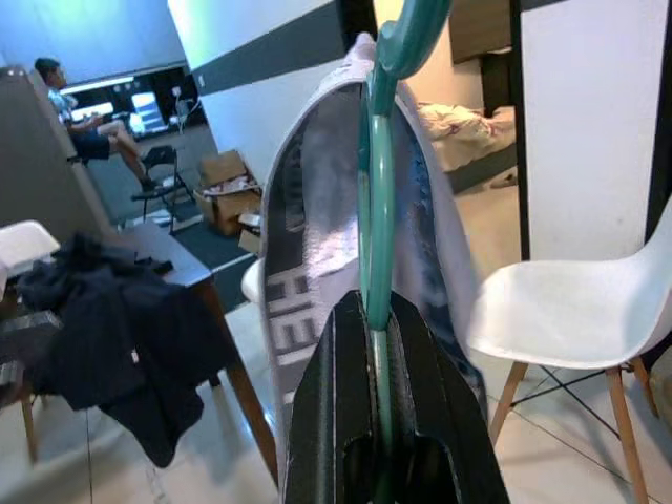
extra depth of the surface at (573, 328) over the surface at (286, 302)	68.7 centimeters
the surface at (469, 398) / the shirt at (303, 273) distance	8.9 centimeters
the shirt at (303, 273) z distance from camera	15.3 centimeters
camera proximity the surface at (469, 398) vs the surface at (670, 117)	the surface at (469, 398)
farther from camera (the surface at (153, 314) vs the surface at (528, 143))	the surface at (528, 143)
lens-to-surface at (540, 454) distance	100.3 centimeters
true distance the surface at (153, 314) to the surface at (286, 302)	72.1 centimeters
straight-line distance the surface at (540, 454) to the surface at (528, 143)	77.8 centimeters
